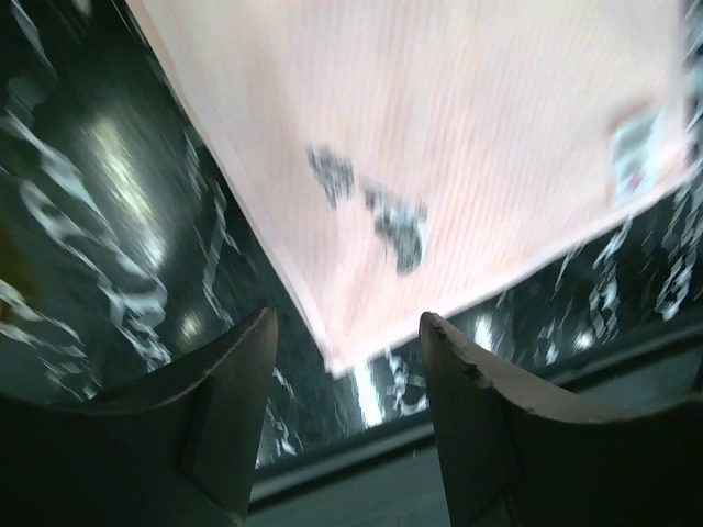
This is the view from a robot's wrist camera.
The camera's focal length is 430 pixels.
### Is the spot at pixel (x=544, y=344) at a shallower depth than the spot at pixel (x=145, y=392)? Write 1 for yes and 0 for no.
0

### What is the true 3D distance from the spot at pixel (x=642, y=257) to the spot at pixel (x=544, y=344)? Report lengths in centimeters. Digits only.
8.8

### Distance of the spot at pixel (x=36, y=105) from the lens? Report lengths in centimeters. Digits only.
16.4

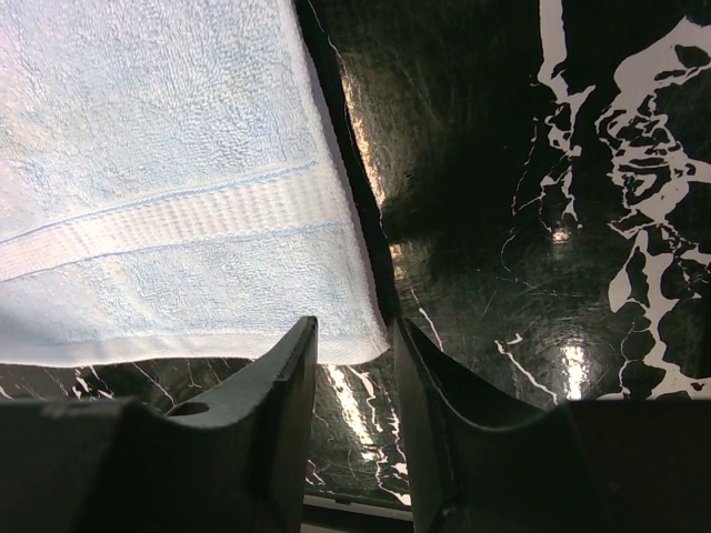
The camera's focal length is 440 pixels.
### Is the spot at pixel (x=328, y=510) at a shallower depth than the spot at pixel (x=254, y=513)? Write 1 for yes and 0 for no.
0

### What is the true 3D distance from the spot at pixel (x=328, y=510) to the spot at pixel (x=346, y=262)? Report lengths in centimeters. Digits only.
20.8

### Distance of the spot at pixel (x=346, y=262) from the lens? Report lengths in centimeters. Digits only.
16.5

